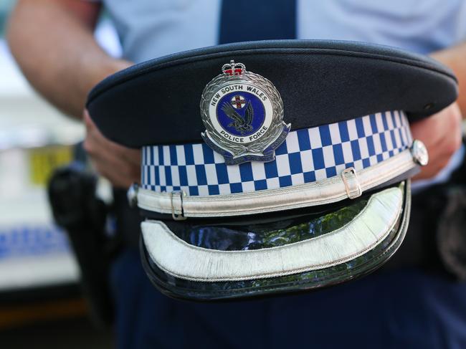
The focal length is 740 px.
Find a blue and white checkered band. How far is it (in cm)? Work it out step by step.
Pixel: (287, 163)
Edge pixels: (141, 180), (410, 137)
Apparent span = sqrt((410 - 141)^2 + (180 - 137)^2) = 272 px
Real span ≈ 17.3 cm
Distance = focal length * real span / apparent span = 740 * 17.3 / 272 = 47.1 cm
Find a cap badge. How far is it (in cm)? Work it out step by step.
Pixel: (242, 115)
Edge pixels: (224, 64), (259, 160)
Apparent span = sqrt((259 - 224)^2 + (160 - 64)^2) = 102 px
Real span ≈ 6.2 cm
Distance = focal length * real span / apparent span = 740 * 6.2 / 102 = 45.0 cm
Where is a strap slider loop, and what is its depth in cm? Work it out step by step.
Pixel: (351, 183)
Edge pixels: (347, 168), (355, 198)
Apparent span = sqrt((355 - 347)^2 + (198 - 168)^2) = 31 px
Real span ≈ 1.9 cm
Distance = focal length * real span / apparent span = 740 * 1.9 / 31 = 45.4 cm
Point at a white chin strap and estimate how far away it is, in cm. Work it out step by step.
Pixel: (281, 194)
Edge pixels: (141, 207), (416, 164)
Apparent span = sqrt((416 - 141)^2 + (207 - 164)^2) = 278 px
Real span ≈ 17.4 cm
Distance = focal length * real span / apparent span = 740 * 17.4 / 278 = 46.3 cm
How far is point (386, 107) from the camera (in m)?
0.486
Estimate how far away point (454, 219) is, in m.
0.613
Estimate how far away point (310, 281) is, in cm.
44.7
